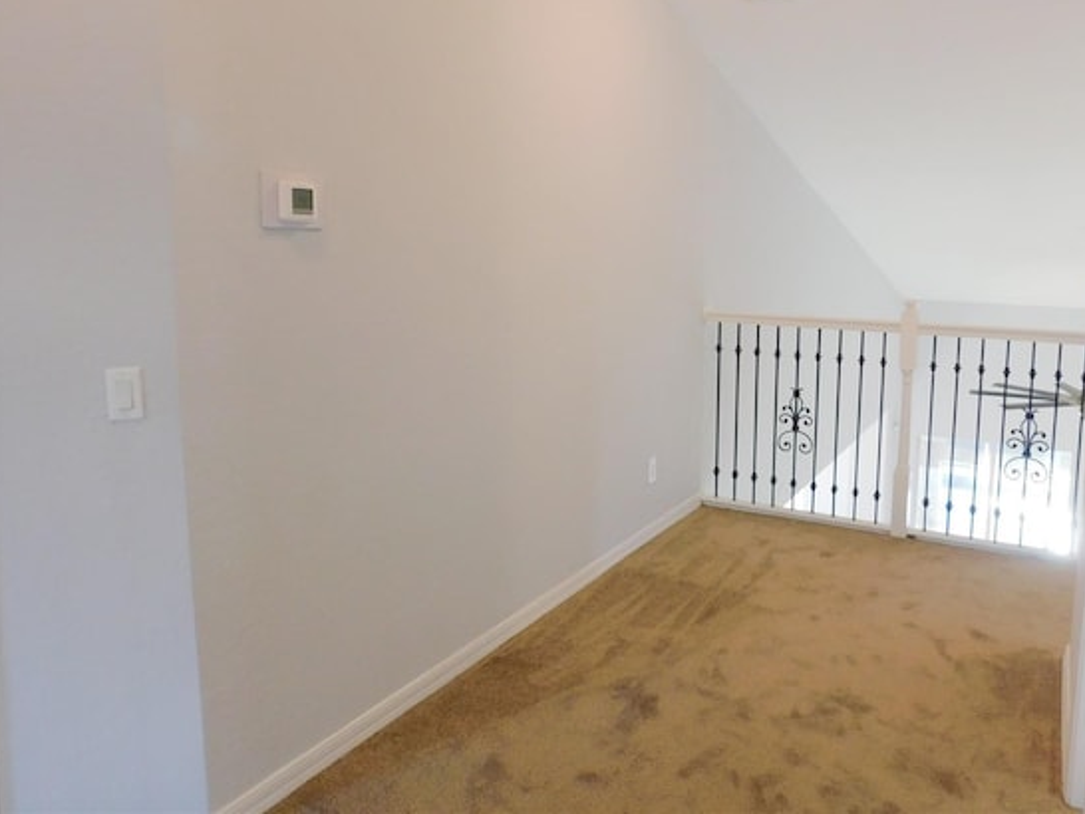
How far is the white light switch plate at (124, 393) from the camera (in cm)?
168.4
